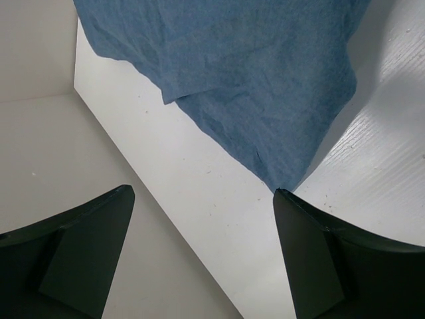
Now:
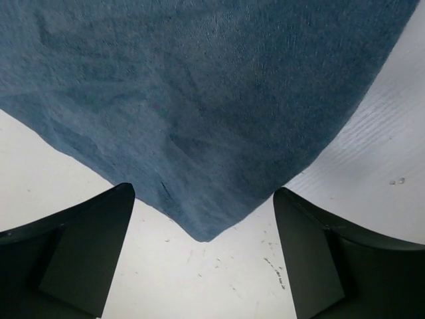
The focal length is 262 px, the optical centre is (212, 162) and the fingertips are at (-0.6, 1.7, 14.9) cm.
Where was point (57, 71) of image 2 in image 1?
[209, 81]
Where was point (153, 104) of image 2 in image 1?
[252, 97]
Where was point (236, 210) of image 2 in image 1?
[296, 165]
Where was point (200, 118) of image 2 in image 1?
[272, 102]
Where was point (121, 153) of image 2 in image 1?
[236, 131]
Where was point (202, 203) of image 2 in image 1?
[277, 163]
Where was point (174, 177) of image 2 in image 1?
[263, 146]
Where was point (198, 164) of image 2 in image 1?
[274, 134]
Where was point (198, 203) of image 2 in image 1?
[275, 163]
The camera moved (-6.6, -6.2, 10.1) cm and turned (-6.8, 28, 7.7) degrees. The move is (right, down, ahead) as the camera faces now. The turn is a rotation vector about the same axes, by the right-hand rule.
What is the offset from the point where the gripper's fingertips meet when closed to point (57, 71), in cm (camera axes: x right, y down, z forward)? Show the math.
Same point in image 1: (209, 81)
Lens distortion: small, but the parallax is too slight for a reliable depth
Depth by eye ~ 13.0 cm
Right of the camera = (x - centre x) * depth / focal length = (57 - 212) * 13.0 / 262 = -7.7 cm
Down from the camera = (y - centre y) * depth / focal length = (71 - 162) * 13.0 / 262 = -4.5 cm
Offset = (right, down, depth) - fingertips = (-7.7, -4.5, 13.0) - (-0.6, 1.7, 14.9) = (-7.1, -6.2, -1.9) cm
Between the fingers? no
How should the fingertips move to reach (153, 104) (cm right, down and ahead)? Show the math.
Same point in image 1: (252, 97)
Lens distortion: small
Corrected for the turn = (252, 97) rotated by (6.8, -28, -7.7) degrees = (107, 61)
Disparity in x = 107 - 153 = -46 px
Pixels from centre = 107 - 212 = -105 px
Depth = (focal length * move right - pixels from centre * move ahead) / disparity = (262 * (-6.6) - (-105) * 10.1) / (-46) = (-1729.2 - (-1060.5)) / (-46) = -668.7 / (-46) = 14.5 cm
Right of the camera = (x - centre x) * depth / focal length = (153 - 212) * 14.5 / 262 = -3.3 cm
Down from the camera = (y - centre y) * depth / focal length = (104 - 162) * 14.5 / 262 = -3.2 cm
Offset = (right, down, depth) - fingertips = (-3.3, -3.2, 14.5) - (-0.6, 1.7, 14.9) = (-2.7, -4.9, -0.4) cm
Between the fingers? no
